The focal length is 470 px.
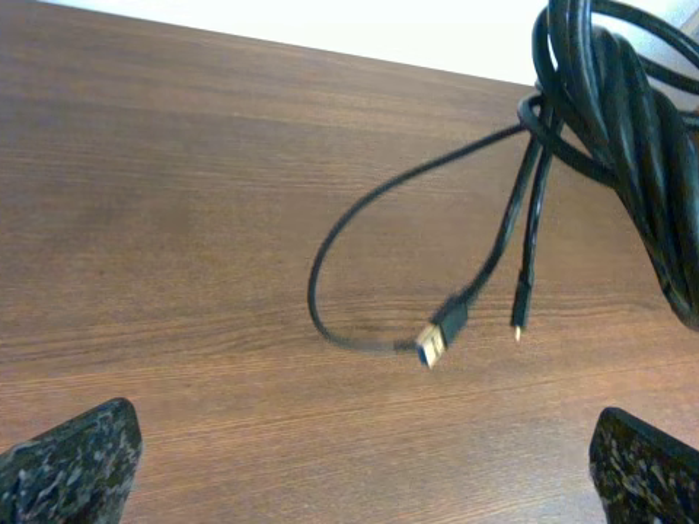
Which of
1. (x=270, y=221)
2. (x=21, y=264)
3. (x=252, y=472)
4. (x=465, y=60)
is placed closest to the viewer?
(x=252, y=472)

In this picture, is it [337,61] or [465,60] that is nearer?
[337,61]

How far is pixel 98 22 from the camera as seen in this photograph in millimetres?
541

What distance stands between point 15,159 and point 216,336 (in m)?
0.239

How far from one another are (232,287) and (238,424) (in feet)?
0.396

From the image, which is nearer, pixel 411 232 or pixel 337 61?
pixel 411 232

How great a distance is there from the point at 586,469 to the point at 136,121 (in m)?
0.571

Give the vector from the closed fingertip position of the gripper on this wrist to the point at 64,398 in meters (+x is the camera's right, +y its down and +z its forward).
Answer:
(-0.208, 0.064, 0.253)

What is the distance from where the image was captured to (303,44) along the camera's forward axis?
0.640m

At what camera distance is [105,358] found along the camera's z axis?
0.370 metres

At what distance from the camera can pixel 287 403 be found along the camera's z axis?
396 millimetres

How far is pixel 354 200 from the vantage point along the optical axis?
0.532 m

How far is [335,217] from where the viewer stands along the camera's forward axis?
51.0 cm

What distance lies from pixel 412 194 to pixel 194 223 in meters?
0.253

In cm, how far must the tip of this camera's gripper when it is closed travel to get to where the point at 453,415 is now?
37.2

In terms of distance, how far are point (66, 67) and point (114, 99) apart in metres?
0.058

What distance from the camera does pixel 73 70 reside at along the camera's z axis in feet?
1.634

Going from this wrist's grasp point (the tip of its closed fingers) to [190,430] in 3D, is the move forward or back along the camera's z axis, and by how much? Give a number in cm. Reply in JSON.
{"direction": "forward", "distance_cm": 26.8}

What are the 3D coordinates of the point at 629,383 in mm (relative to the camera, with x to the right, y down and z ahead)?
(324, 140, 525)

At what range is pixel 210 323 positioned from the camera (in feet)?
1.343

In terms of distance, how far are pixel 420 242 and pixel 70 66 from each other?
0.409 m

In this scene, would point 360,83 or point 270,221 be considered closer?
point 270,221

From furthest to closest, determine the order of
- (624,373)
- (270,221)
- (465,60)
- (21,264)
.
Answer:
(465,60) → (624,373) → (270,221) → (21,264)

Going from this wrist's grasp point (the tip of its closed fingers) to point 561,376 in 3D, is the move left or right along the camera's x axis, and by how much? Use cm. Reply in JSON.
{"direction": "right", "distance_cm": 22.6}

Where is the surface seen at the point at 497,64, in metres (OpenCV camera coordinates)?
(0.236, -0.314, 0.738)

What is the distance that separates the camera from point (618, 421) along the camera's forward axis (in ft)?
0.282

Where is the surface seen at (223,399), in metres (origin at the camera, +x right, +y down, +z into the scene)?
(-0.100, 0.109, 0.381)
